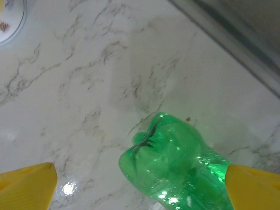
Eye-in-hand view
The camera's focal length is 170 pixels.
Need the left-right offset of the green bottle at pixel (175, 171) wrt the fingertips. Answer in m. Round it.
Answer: It comes to 0.02 m to the right.
